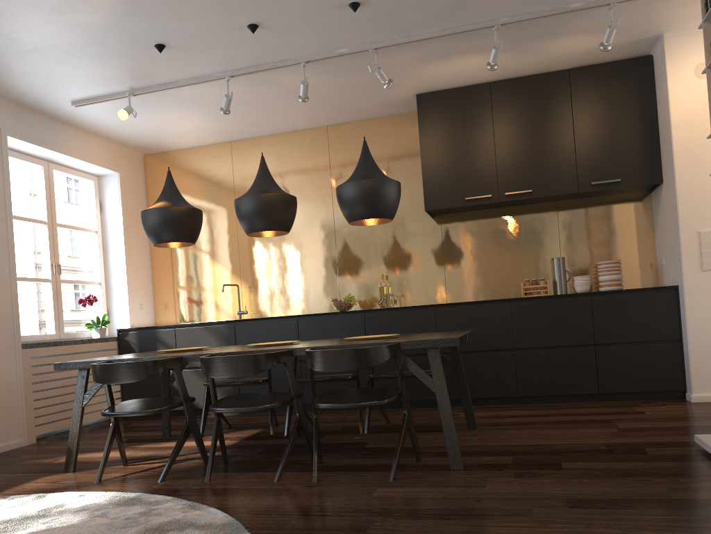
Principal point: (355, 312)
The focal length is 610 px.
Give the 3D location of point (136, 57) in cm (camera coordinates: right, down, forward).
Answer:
(-156, -182, 438)

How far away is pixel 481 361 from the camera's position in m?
5.16

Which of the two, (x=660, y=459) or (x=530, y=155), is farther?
(x=530, y=155)

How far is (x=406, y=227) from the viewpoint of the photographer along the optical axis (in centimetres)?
603

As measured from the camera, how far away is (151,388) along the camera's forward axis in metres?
5.98

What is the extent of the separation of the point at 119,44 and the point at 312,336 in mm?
2744

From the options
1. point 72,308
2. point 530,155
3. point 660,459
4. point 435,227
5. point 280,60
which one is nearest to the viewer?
point 660,459

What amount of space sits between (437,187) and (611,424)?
8.29ft

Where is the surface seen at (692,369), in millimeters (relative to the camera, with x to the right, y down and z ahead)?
(2533, 423, 4614)

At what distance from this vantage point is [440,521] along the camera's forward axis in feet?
7.84

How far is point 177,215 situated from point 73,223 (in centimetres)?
4976

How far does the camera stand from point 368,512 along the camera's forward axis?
8.45ft

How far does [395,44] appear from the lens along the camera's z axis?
4442 mm

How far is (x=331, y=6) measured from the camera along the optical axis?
12.7 feet

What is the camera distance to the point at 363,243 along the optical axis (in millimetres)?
6140

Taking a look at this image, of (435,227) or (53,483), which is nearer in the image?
(53,483)

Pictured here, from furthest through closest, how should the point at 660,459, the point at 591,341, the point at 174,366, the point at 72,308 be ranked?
1. the point at 72,308
2. the point at 591,341
3. the point at 174,366
4. the point at 660,459

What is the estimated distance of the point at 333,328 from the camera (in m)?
5.49

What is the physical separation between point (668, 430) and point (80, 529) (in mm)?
3257

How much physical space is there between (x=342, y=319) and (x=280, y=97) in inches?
79.3

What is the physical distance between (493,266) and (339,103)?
2082mm

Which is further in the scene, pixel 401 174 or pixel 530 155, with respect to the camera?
pixel 401 174

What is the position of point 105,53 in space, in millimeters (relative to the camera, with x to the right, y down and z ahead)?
(-1742, -1813, 4286)
